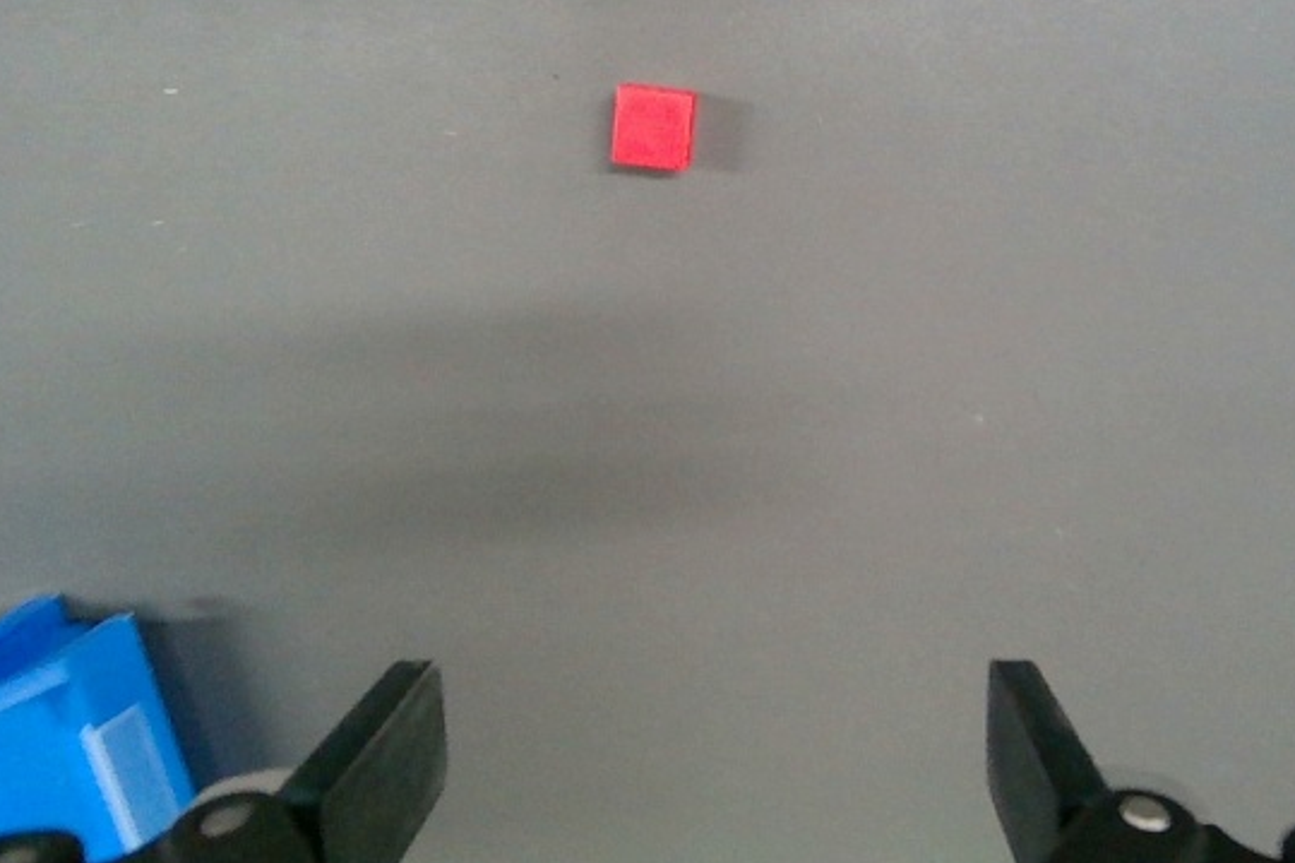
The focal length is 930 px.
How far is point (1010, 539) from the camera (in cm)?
53.9
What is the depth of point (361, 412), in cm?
51.8
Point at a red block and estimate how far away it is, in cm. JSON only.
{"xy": [652, 116], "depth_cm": 44.2}
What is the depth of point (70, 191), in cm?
48.2
